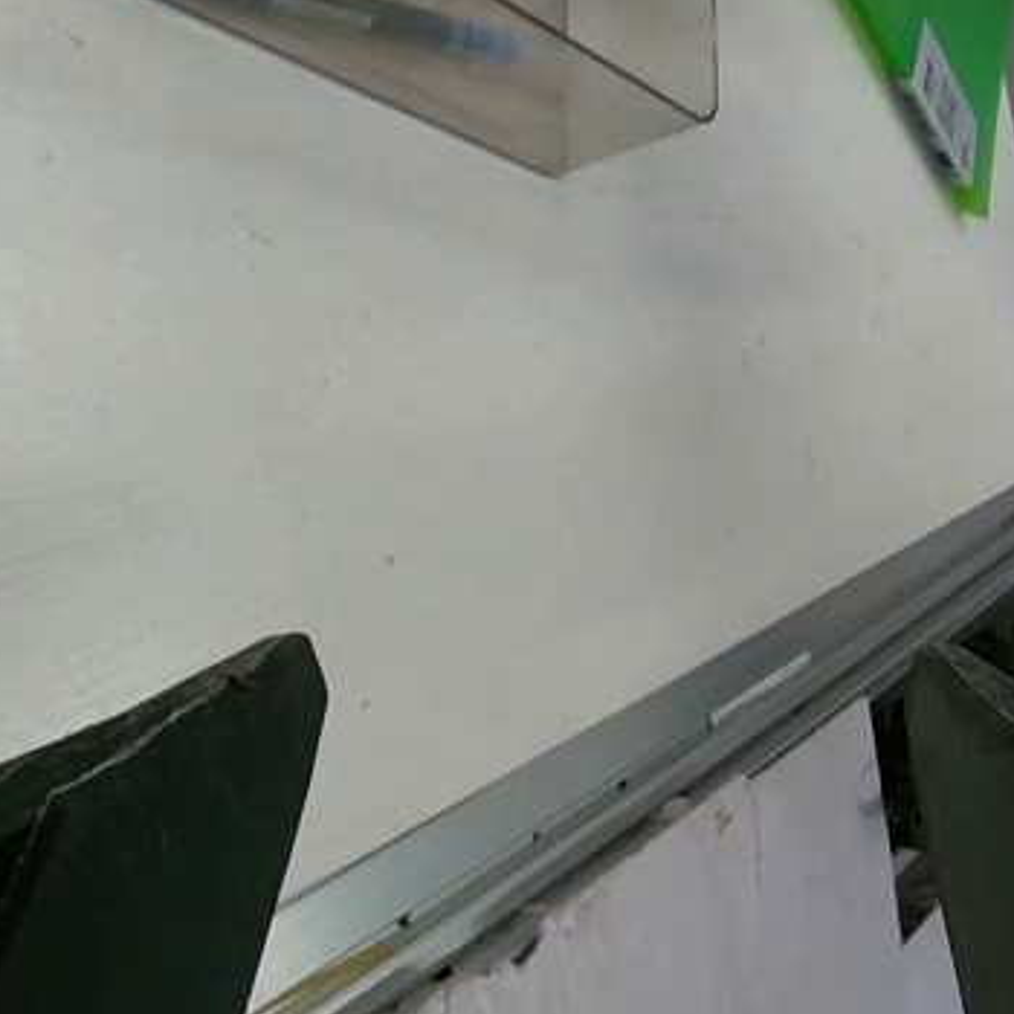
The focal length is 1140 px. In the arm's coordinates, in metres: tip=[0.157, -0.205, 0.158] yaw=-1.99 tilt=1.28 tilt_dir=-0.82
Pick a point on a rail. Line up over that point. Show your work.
Rail: at (702, 702)
Going straight down, the gripper lands at: (80, 700)
Offset right in the picture ≈ 0.218 m
Offset up in the picture ≈ 0.011 m
Picture right, in the arm's axes = (cos(yaw), sin(yaw)) = (cos(-1.99), sin(-1.99)) = (-0.407, -0.913)
Picture up, in the arm's axes = (-sin(yaw), cos(yaw)) = (0.913, -0.407)
Move = offset right × picture right + offset up × picture up = 0.218 × (-0.407, -0.913) + 0.011 × (0.913, -0.407) = (-0.079, -0.204) m
Goal = tip + move = (0.157, -0.205) + (-0.079, -0.204) = (0.078, -0.409) m
Length of the move = √((-0.079)² + (-0.204)²) = 0.219 m
Lined up to begin with (within 0.02 m)? 0.219 ≥ 0.02, so no
